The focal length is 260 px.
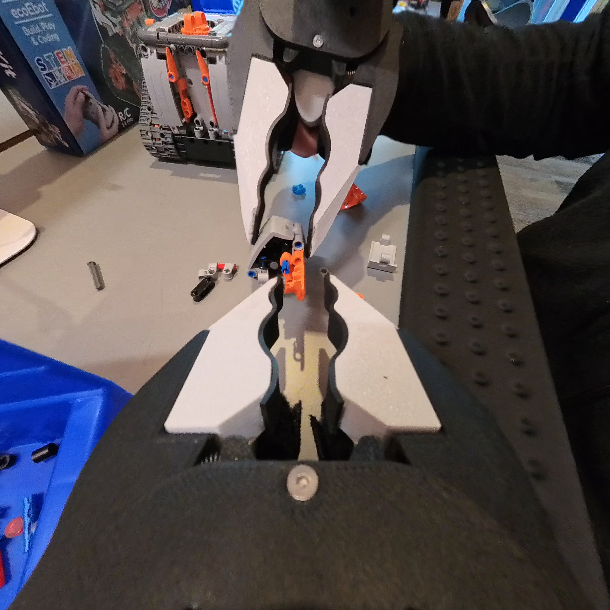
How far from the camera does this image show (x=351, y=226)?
0.885ft

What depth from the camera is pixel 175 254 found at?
23.8 centimetres

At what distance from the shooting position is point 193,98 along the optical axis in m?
0.269

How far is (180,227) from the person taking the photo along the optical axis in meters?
0.258

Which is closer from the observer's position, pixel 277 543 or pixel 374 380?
pixel 277 543

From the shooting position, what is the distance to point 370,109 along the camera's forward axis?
150mm

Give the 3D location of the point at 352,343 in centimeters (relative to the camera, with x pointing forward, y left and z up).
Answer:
(8.7, -1.6, -1.3)

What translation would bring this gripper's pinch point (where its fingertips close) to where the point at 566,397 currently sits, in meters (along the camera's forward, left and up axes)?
(0.012, -0.167, -0.075)

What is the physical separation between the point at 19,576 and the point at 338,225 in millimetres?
309

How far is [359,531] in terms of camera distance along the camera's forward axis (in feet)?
0.141

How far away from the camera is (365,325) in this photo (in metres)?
0.095

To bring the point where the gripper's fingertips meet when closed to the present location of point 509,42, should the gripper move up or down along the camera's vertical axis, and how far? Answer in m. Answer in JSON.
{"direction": "up", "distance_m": 0.229}

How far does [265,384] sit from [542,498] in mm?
161

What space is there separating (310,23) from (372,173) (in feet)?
0.678

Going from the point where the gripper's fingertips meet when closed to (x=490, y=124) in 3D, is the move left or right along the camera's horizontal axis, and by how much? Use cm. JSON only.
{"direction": "right", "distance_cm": 19.8}

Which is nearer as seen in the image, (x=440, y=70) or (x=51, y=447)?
(x=51, y=447)

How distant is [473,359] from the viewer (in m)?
0.170

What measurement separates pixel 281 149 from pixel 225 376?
0.182m

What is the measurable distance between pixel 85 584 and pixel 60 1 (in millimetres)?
459

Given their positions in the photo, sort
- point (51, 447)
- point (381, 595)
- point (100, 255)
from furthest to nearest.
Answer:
1. point (100, 255)
2. point (51, 447)
3. point (381, 595)

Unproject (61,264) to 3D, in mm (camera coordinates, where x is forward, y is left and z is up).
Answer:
(225, 214, 35)

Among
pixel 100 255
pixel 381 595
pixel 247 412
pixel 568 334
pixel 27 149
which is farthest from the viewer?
pixel 27 149

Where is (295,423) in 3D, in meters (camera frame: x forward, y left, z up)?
(0.163, 0.006, -0.075)

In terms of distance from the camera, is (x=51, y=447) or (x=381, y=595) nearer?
(x=381, y=595)

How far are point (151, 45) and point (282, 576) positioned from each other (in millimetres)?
367

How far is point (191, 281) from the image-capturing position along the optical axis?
22.1cm

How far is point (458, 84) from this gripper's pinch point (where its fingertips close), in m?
0.260
